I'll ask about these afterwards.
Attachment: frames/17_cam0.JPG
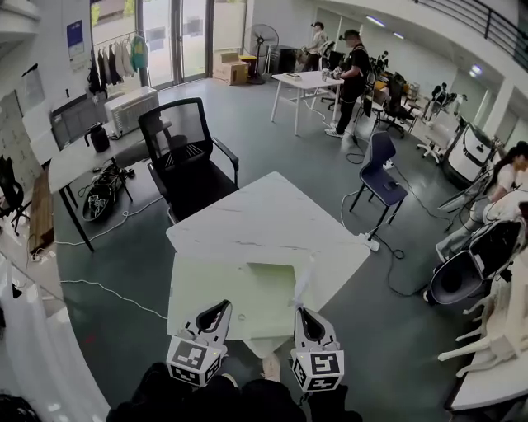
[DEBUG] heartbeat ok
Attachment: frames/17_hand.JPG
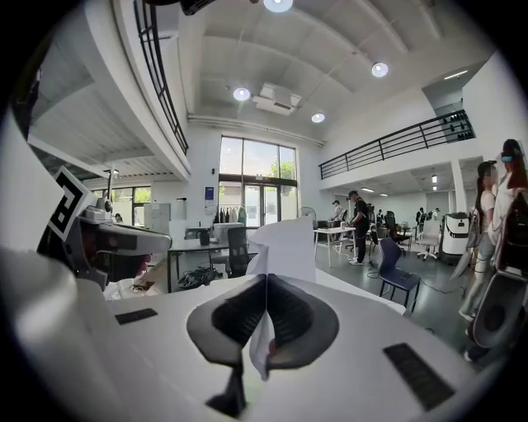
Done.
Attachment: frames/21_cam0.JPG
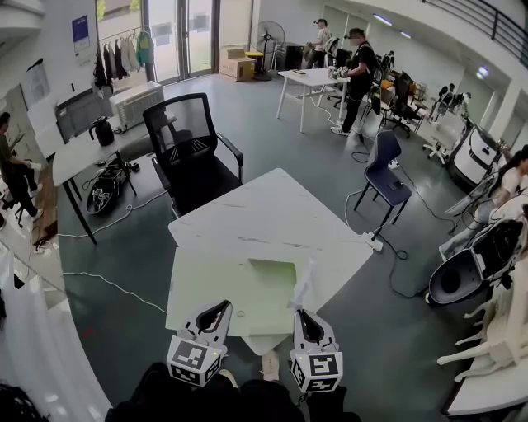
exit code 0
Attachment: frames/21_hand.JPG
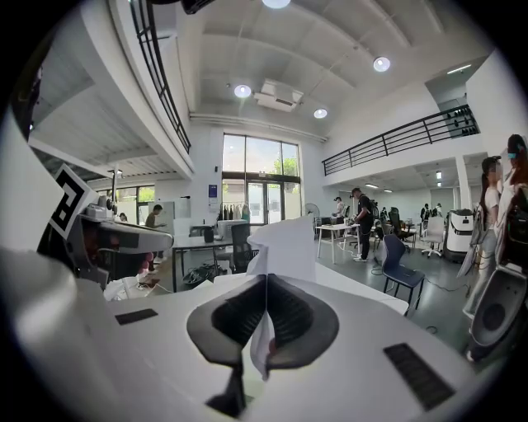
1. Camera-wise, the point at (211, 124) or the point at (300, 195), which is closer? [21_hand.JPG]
the point at (211, 124)
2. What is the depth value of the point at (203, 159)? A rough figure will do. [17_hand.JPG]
14 ft
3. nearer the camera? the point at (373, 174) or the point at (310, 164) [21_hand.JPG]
the point at (373, 174)
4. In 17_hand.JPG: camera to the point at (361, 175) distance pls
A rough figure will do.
13 ft
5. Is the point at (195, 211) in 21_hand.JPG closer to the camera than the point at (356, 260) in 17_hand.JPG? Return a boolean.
false
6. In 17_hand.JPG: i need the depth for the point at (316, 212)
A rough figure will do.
20 ft
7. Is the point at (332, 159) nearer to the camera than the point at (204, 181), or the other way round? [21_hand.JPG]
the point at (204, 181)
